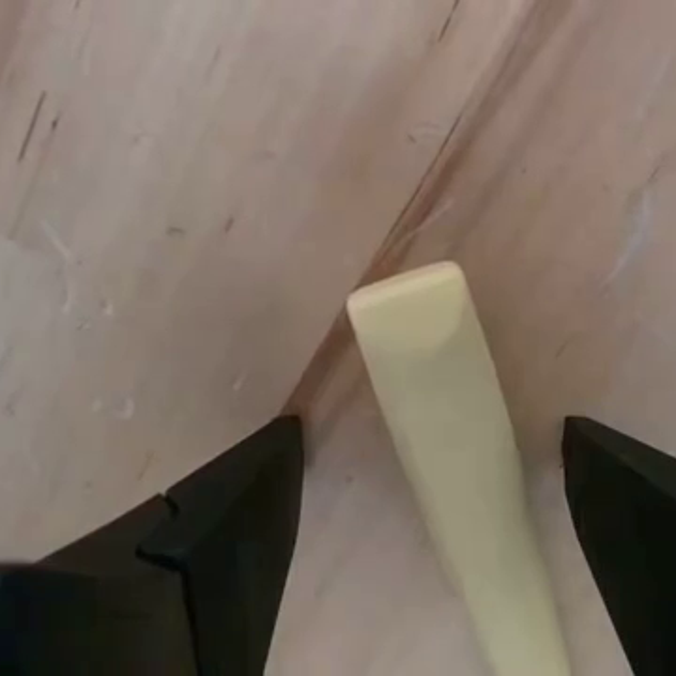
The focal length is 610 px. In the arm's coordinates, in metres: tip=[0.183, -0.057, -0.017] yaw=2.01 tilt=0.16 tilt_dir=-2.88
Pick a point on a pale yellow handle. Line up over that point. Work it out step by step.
Pale yellow handle: at (451, 451)
Going straight down, the gripper lands at: (436, 449)
Gap right in the image: about 0.001 m
Gap up in the image: about 0.004 m
Image right, in the arm's axes = (cos(yaw), sin(yaw)) = (cos(2.01), sin(2.01)) = (-0.425, 0.905)
Image up, in the arm's axes = (-sin(yaw), cos(yaw)) = (-0.905, -0.425)
Move = gap right * image right + gap up * image up = 0.001 * (-0.425, 0.905) + 0.004 * (-0.905, -0.425) = (-0.004, -0.001) m
Goal = tip + move = (0.183, -0.057) + (-0.004, -0.001) = (0.179, -0.058) m
Length of the move = sqrt((-0.004)^2 + (-0.001)^2) = 0.004 m
Lined up already (within 0.02 m)? 0.004 < 0.02, so yes
